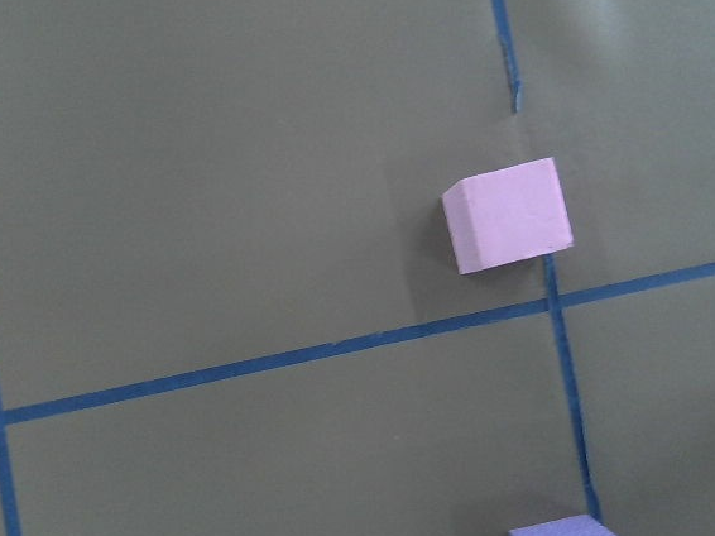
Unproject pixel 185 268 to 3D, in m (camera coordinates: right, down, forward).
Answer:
(-0.124, 0.001, 0.425)

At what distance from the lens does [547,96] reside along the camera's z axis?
46.1 centimetres

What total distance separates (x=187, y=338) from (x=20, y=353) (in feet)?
0.37

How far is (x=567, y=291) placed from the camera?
451 mm

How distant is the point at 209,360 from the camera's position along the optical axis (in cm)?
42.1

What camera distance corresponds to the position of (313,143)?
0.44 meters

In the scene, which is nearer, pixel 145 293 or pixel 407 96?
pixel 145 293

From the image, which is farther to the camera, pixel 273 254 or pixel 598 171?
pixel 598 171

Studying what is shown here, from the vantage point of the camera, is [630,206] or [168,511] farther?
[630,206]

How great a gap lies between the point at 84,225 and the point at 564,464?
0.40 meters

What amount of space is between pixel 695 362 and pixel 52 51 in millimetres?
539

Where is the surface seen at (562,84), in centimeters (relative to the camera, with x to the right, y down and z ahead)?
(16.2, -14.5, 46.3)

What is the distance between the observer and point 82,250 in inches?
16.50

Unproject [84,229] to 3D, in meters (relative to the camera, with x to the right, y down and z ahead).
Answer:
(-0.194, -0.027, 0.420)

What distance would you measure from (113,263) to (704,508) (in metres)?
0.48

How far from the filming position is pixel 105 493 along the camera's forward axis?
1.337 feet

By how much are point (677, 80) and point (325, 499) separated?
42.9 cm

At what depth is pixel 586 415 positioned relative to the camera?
44.5 cm

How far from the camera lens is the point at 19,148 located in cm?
42.1

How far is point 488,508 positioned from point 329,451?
12.7cm

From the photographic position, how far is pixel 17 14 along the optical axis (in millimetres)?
428
